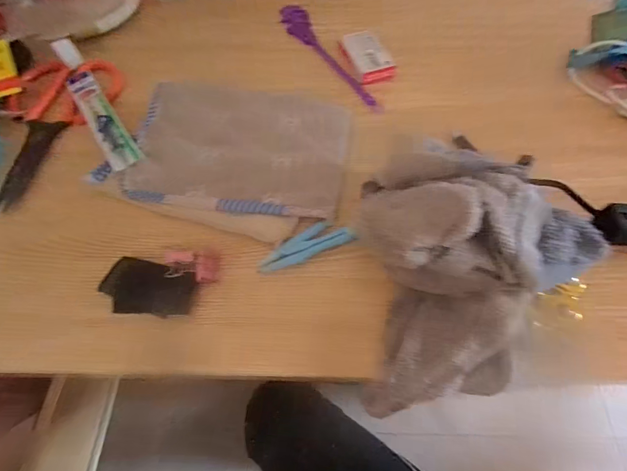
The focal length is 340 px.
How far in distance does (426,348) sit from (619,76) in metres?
0.34

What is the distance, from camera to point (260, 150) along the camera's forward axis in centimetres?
29.6

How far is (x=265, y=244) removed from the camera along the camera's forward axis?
26.3 centimetres

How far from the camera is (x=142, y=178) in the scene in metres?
0.29

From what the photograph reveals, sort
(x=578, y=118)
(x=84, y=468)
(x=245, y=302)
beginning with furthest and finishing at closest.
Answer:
(x=84, y=468) → (x=578, y=118) → (x=245, y=302)

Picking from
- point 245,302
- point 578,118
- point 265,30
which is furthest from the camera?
point 265,30

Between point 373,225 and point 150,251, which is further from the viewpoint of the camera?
point 150,251

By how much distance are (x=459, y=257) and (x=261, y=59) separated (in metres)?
0.45

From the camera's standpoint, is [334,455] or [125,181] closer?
[125,181]

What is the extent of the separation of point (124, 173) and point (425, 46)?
1.122ft

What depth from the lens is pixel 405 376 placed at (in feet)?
0.68

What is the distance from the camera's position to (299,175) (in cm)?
28.4

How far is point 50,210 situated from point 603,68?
54.1 cm

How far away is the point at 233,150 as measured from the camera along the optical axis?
0.986ft

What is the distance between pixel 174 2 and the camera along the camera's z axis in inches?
17.46

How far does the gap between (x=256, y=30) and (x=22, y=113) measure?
0.31 metres

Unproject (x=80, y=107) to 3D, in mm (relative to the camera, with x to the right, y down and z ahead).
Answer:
(-224, -123, 335)

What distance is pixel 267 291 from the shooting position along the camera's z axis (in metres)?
0.25

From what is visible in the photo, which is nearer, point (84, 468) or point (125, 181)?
point (125, 181)

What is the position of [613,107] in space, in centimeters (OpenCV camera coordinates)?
(28.3, -12.0, 30.8)

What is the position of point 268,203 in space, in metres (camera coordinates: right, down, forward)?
(-0.035, -0.025, 0.271)

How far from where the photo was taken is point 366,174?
0.29 metres

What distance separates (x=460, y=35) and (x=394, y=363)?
1.269ft
